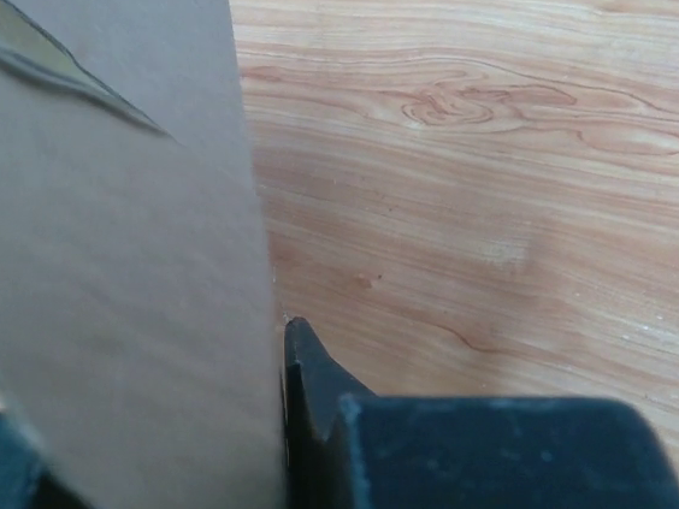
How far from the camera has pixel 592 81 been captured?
261 millimetres

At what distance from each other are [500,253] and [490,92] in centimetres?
8.7

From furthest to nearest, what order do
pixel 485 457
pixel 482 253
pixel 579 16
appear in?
pixel 579 16
pixel 482 253
pixel 485 457

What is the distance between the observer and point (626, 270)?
231mm

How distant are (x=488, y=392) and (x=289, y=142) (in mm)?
168

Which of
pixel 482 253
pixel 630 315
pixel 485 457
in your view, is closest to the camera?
pixel 485 457

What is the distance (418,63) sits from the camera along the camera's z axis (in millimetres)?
290

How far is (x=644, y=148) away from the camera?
245mm

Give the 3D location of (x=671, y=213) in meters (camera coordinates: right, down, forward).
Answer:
(0.140, -0.017, 0.234)

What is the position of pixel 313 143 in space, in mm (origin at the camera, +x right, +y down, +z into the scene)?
(-15, -62, 290)

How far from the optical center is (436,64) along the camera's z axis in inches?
11.29

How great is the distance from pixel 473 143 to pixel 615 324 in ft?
0.346

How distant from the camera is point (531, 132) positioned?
261mm

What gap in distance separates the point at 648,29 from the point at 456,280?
0.153m

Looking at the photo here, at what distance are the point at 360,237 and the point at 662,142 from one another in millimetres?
141

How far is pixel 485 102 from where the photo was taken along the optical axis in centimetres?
27.2

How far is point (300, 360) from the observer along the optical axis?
102 millimetres

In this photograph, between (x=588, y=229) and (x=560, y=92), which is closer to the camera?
(x=588, y=229)

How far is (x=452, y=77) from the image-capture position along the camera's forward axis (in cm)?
28.1

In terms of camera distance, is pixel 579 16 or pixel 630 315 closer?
pixel 630 315

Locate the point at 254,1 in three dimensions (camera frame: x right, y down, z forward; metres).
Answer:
(-0.057, -0.167, 0.337)

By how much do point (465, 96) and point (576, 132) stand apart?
56mm

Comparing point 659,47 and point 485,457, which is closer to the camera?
point 485,457
